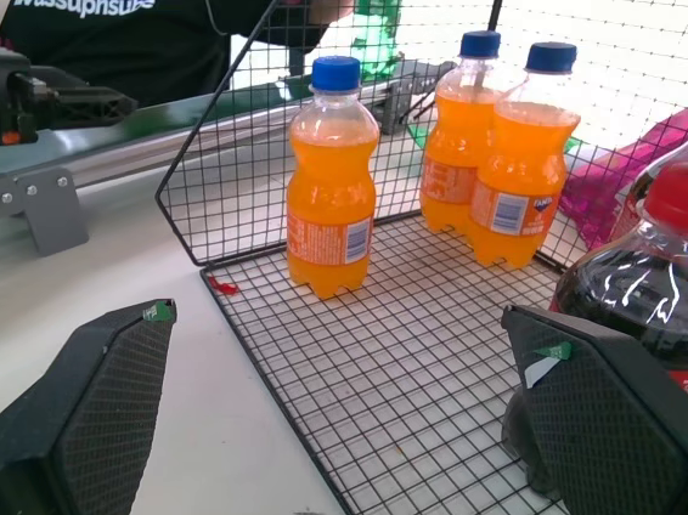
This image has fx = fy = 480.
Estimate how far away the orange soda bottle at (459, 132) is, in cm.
36.3
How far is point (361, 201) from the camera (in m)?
0.31
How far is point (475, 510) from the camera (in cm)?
22.2
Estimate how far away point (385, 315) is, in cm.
33.7
